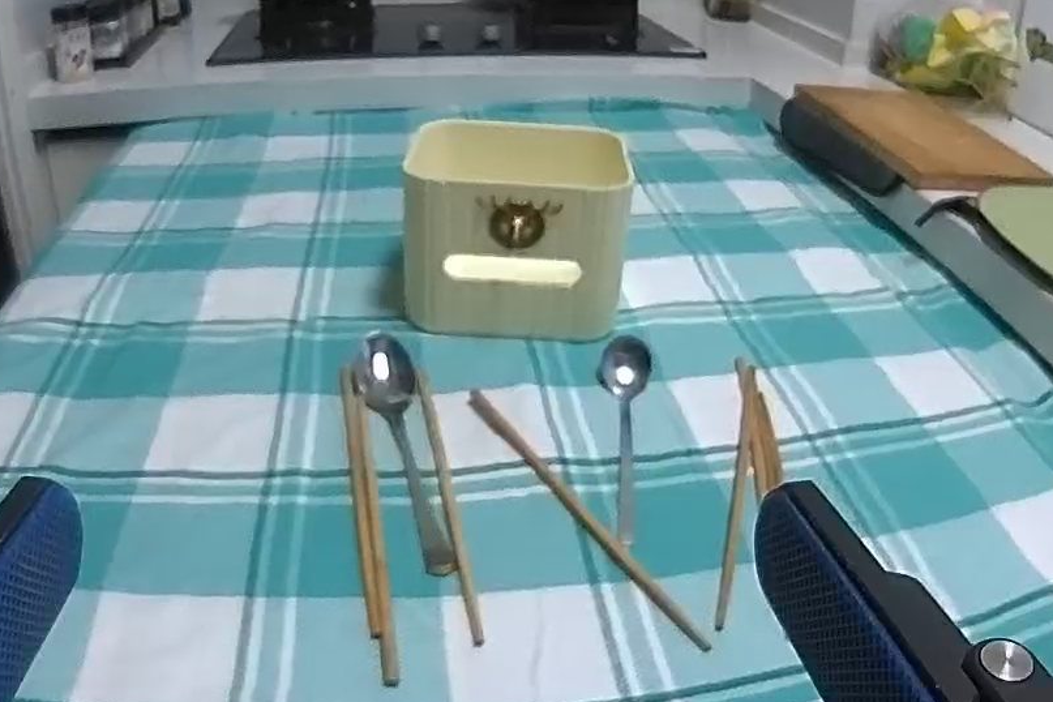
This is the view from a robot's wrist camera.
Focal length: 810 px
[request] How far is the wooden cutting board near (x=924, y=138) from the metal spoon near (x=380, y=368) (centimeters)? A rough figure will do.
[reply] ~67 cm
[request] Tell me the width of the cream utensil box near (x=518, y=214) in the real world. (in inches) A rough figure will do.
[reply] ~6 in
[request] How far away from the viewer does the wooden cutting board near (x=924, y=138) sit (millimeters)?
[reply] ~766 mm
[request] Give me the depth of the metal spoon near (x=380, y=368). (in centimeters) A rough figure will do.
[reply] ~53 cm
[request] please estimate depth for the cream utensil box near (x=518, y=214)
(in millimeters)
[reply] ~547 mm
